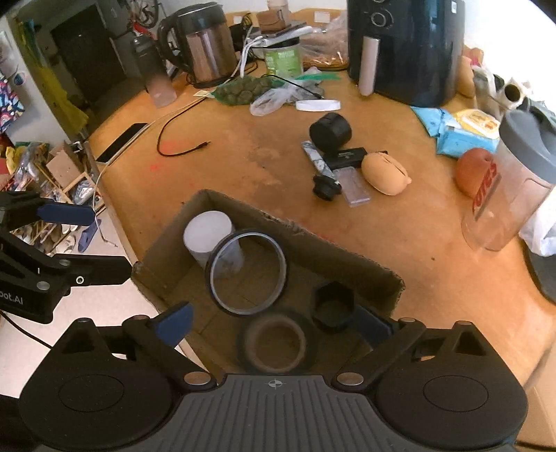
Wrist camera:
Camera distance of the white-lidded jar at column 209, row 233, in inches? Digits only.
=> 10.2
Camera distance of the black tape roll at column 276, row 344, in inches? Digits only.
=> 9.8
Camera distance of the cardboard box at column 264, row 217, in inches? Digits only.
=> 10.0
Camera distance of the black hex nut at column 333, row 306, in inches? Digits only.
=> 9.1
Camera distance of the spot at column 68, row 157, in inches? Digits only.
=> 47.5
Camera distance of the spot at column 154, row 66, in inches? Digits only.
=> 21.2
